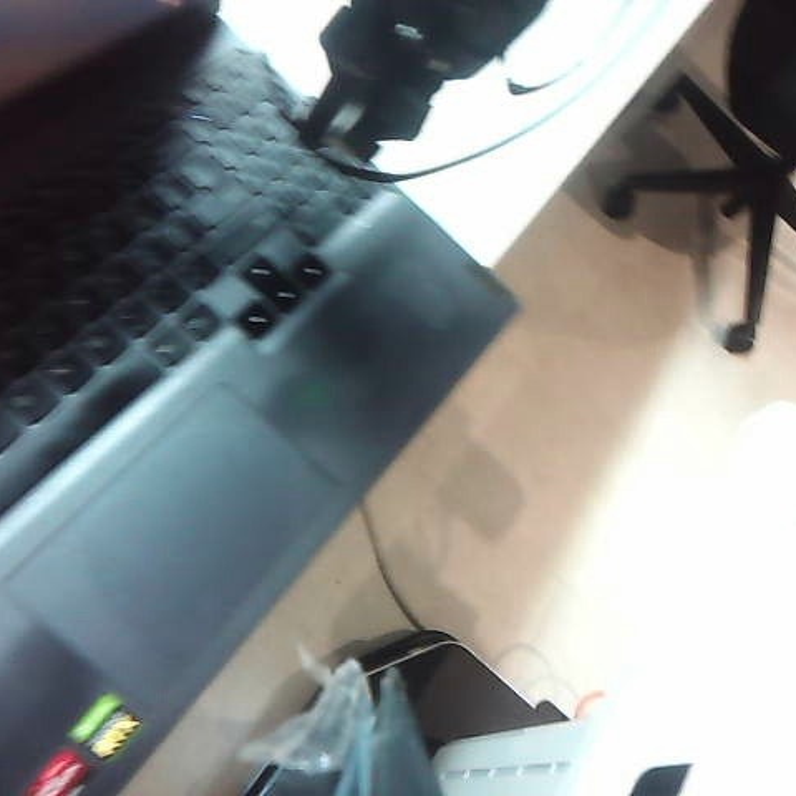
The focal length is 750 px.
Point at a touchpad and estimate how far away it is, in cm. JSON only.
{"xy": [199, 529], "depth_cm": 32.5}
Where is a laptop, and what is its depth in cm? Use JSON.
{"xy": [181, 332], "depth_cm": 35.1}
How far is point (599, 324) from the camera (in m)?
1.499
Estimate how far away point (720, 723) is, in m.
0.421
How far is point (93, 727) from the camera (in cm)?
28.6
